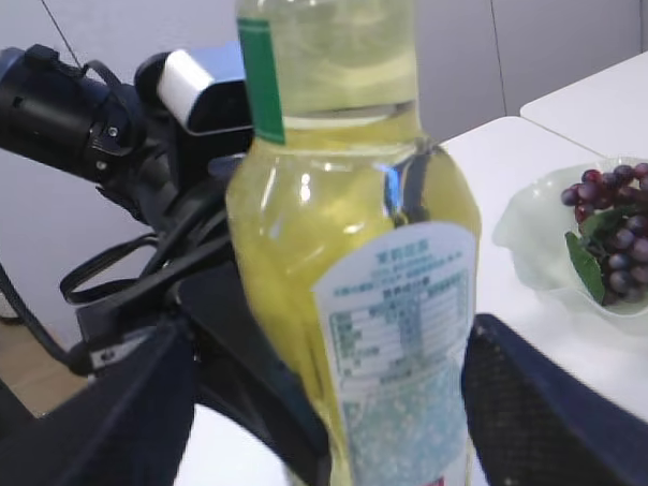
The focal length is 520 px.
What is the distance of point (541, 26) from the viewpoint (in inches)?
47.33

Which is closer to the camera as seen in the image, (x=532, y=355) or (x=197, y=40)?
(x=532, y=355)

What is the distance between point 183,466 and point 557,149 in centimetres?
59.3

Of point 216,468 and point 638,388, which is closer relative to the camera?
point 638,388

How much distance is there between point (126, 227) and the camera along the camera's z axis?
47.07 inches

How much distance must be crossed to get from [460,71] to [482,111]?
0.407ft

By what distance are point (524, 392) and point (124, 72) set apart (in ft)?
3.667

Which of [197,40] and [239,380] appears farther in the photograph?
[197,40]

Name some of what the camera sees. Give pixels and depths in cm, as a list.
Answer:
- pale green plate [532,235]: 54.7 cm

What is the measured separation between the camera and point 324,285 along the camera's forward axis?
0.119m

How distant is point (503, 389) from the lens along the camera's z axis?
9.8cm

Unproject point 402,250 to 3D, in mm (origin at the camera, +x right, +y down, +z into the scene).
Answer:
(18, 2, 117)

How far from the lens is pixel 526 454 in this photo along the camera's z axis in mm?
90

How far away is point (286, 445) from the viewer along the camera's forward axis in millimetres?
148

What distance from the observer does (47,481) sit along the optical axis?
6.4 centimetres

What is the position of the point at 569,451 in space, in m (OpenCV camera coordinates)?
(0.034, 0.029, 0.074)

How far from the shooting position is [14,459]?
0.227ft

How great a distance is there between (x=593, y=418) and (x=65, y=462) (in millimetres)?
72
